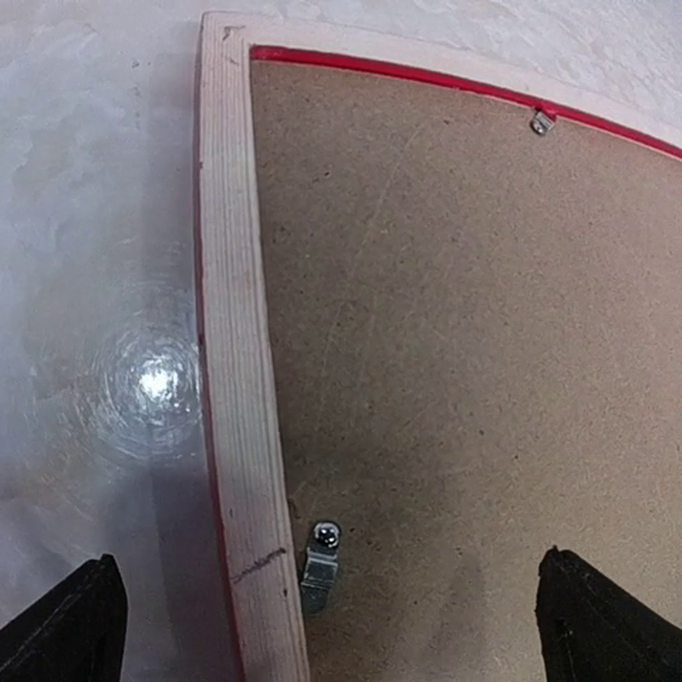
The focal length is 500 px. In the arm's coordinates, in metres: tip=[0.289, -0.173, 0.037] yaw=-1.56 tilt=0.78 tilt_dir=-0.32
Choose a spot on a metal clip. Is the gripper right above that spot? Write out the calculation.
Metal clip: at (318, 574)
Going straight down, the gripper lands at: (301, 572)
Error right in the image ~ 0.005 m
Error up in the image ~ 0.000 m
Image right, in the arm's axes = (cos(yaw), sin(yaw)) = (cos(-1.56), sin(-1.56)) = (0.011, -1.000)
Image up, in the arm's axes = (-sin(yaw), cos(yaw)) = (1.000, 0.011)
Move = error right * image right + error up * image up = 0.005 * (0.011, -1.000) + 0.000 * (1.000, 0.011) = (0.000, -0.005) m
Target = tip + move = (0.289, -0.173) + (0.000, -0.005) = (0.289, -0.178) m
Distance to move = sqrt(0.000**2 + (-0.005)**2) = 0.005 m
Lined up (within 0.02 m)? 0.005 < 0.02, so yes
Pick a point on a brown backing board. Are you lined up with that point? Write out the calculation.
Brown backing board: at (524, 323)
Going straight down, the gripper lands at: (301, 572)
Error right in the image ~ 0.071 m
Error up in the image ~ 0.068 m
Image right, in the arm's axes = (cos(yaw), sin(yaw)) = (cos(-1.56), sin(-1.56)) = (0.011, -1.000)
Image up, in the arm's axes = (-sin(yaw), cos(yaw)) = (1.000, 0.011)
Move = error right * image right + error up * image up = 0.071 * (0.011, -1.000) + 0.068 * (1.000, 0.011) = (0.069, -0.070) m
Target = tip + move = (0.289, -0.173) + (0.069, -0.070) = (0.358, -0.243) m
Distance to move = sqrt(0.069**2 + (-0.070)**2) = 0.098 m
Lined up (within 0.02 m)? 0.098 >= 0.02, so no
